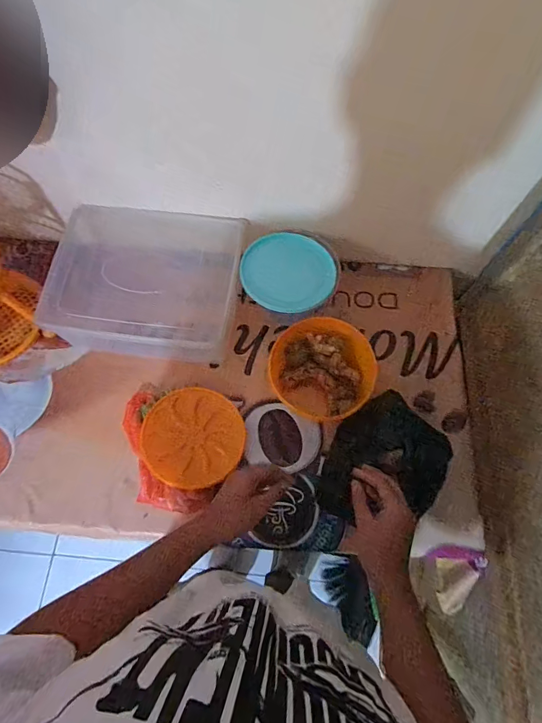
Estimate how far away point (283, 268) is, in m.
0.76
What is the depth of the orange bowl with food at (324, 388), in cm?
76.3
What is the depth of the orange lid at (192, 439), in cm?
75.0
